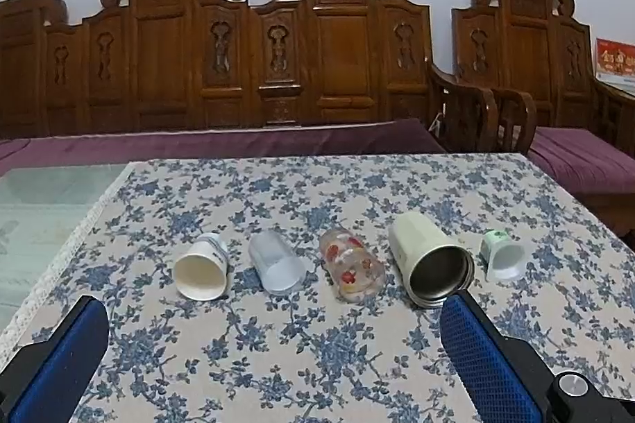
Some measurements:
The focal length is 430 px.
If a hook dragged the small white-and-green cup at (503, 254) horizontally until it reached the nearer side edge of the picture, would it move left or right? Answer in JSON. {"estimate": "right"}
If this image had been mistakenly mirrored left-to-right, on which side of the small white-and-green cup at (503, 254) would the white paper cup at (200, 271) appear, left or right? Answer in JSON. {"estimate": "right"}
Which side of the image centre is crowded by the white paper cup at (200, 271), right or left? Answer in JSON. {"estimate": "left"}
